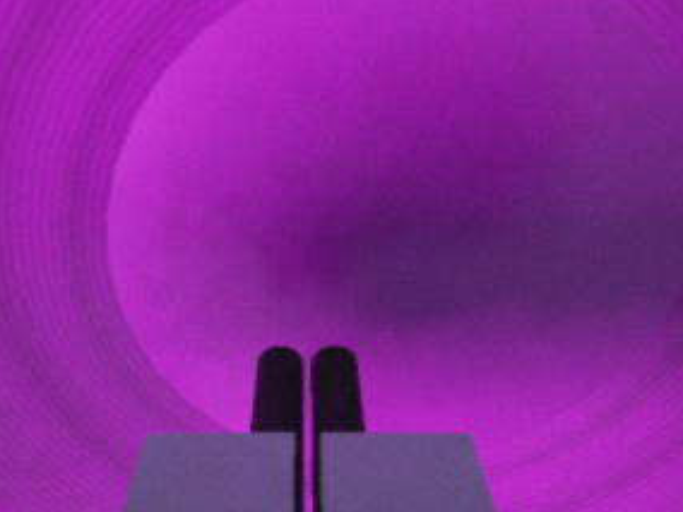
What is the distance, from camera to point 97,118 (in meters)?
0.088

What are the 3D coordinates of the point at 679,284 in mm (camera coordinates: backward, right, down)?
(-115, 61, 5)

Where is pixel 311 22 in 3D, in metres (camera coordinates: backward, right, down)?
(-0.086, -0.004, -0.033)

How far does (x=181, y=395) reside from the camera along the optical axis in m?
0.121

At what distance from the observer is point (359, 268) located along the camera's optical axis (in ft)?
0.355

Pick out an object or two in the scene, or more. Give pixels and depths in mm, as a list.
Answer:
- plate (369, 140): 96 mm

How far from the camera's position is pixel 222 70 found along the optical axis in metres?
0.088

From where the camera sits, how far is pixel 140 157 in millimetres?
94

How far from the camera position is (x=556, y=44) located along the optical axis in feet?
0.297

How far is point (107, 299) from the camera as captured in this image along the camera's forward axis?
107 millimetres

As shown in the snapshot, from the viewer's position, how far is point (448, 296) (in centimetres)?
11.3
